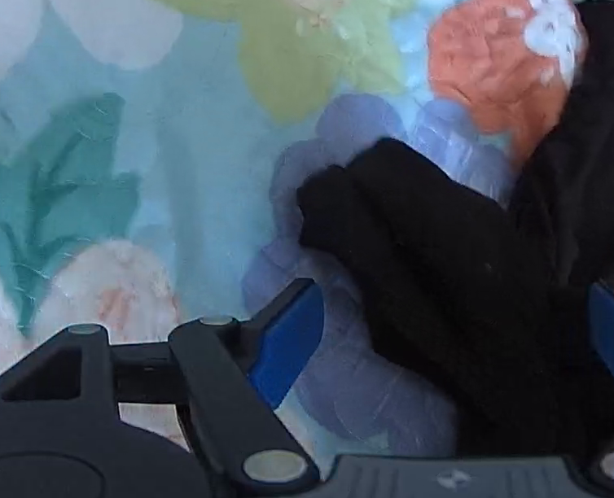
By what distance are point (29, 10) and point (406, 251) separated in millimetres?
139

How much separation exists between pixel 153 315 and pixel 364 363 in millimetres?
67

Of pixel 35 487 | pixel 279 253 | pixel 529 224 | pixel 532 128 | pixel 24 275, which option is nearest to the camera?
pixel 35 487

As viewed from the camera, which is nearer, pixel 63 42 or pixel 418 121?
pixel 63 42

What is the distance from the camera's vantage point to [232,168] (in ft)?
0.64

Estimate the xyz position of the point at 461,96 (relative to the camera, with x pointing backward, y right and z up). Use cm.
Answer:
(-26.1, 6.9, 6.8)

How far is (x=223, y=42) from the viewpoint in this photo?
7.95 inches

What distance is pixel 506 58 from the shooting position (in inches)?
10.45

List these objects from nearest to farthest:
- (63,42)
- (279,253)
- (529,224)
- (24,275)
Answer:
1. (24,275)
2. (63,42)
3. (279,253)
4. (529,224)

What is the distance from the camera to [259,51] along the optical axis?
20.9cm

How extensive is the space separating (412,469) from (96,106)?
0.490 ft

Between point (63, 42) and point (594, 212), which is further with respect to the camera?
point (594, 212)

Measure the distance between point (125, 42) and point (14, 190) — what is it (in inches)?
2.56

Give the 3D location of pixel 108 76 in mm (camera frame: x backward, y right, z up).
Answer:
(-179, -64, 51)

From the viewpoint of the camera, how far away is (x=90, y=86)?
0.17 meters

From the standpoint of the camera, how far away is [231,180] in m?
0.20

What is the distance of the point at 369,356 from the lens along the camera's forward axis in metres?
0.19

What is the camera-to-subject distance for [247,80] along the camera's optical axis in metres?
0.20

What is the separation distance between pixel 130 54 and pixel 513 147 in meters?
0.18

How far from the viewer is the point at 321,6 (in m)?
0.23

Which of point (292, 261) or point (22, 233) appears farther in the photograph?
point (292, 261)

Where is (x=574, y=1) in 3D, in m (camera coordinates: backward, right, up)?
(-0.317, 0.157, 0.148)

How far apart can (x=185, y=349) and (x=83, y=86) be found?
112mm
